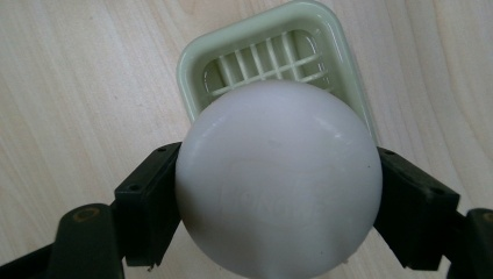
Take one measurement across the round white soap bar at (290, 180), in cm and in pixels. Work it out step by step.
Physical span ≈ 5.9 cm
Edge pixels: (176, 180), (381, 180)
Apparent span = 381 - 176 = 205 px
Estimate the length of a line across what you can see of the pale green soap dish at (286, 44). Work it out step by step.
Physical span ≈ 8.5 cm
Edge pixels: (181, 55), (356, 70)
Apparent span = √((356 - 181)² + (70 - 55)²) = 176 px
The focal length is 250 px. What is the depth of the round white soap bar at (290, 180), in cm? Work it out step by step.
Depth = focal length × physical span / apparent span = 250 × 5.9 / 205 = 7.2 cm
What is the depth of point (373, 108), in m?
0.154
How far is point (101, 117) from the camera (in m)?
0.164
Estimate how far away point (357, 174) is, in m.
0.068
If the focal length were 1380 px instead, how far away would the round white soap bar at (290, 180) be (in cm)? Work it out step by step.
Depth = focal length × physical span / apparent span = 1380 × 5.9 / 205 = 39.7 cm
